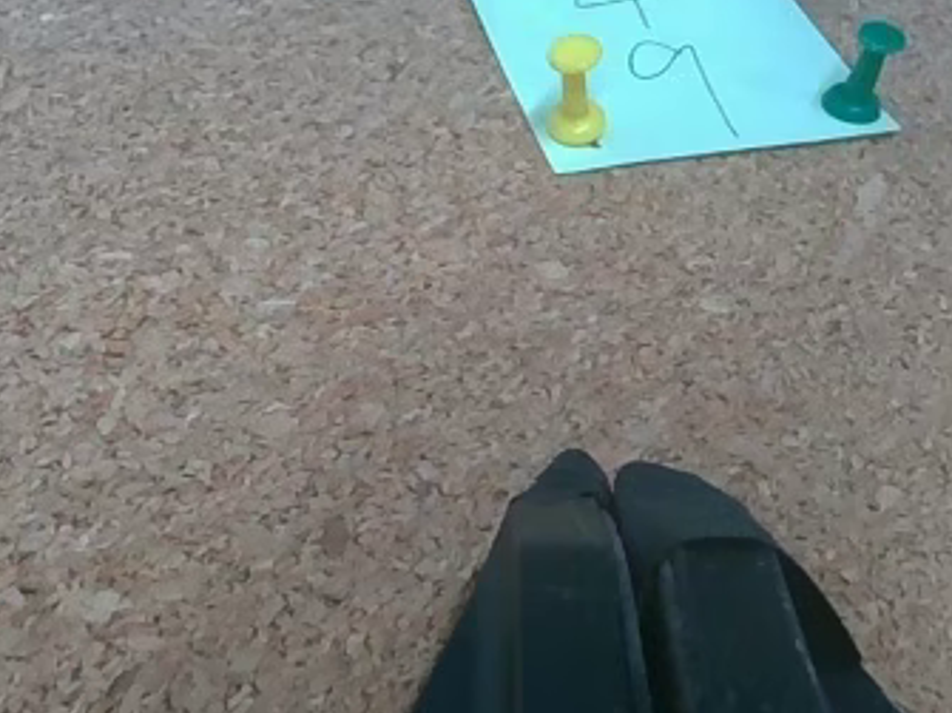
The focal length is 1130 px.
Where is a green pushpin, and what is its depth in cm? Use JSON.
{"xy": [859, 75], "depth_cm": 15.4}
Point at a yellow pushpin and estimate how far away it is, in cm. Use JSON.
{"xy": [578, 89], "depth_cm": 14.2}
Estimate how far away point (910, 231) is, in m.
0.143
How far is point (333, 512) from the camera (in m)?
0.106
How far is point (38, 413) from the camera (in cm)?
11.0
